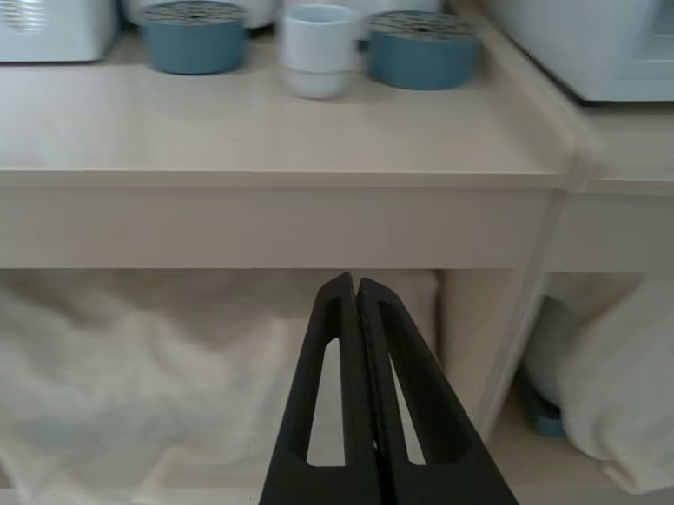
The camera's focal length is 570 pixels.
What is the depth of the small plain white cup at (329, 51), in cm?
54.9
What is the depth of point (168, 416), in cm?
78.1
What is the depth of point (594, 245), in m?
0.52
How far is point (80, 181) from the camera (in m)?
0.46
